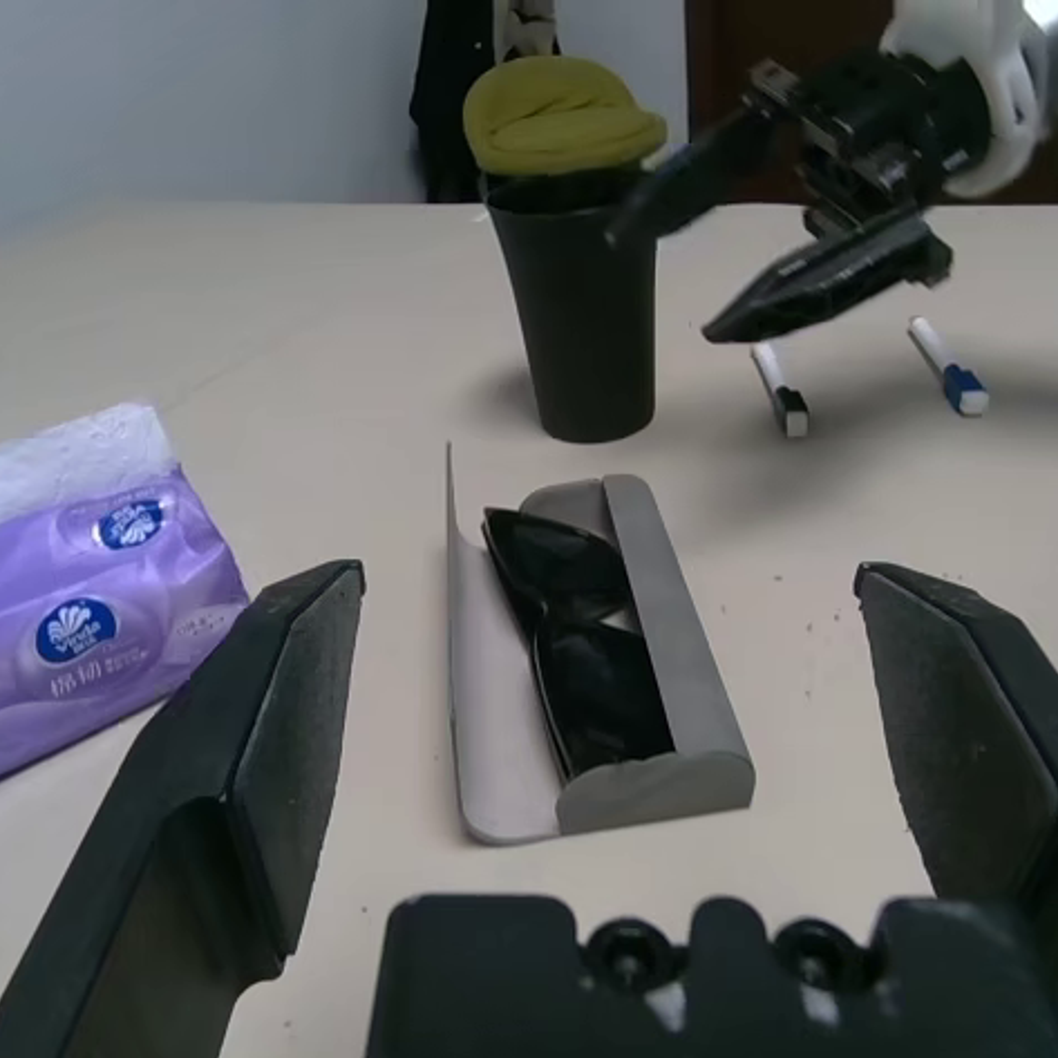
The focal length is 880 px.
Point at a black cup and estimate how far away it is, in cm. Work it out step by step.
Location: (580, 289)
Opposite edges: (560, 177), (619, 437)
Span in pixels = √((619 − 560)² + (437 − 177)²) = 267 px
Real span ≈ 12.7 cm
Depth = focal length × real span ÷ span in pixels = 880 × 12.7 ÷ 267 = 41.9 cm
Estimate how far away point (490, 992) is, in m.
0.056
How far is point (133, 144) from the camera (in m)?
1.525
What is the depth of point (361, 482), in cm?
43.3
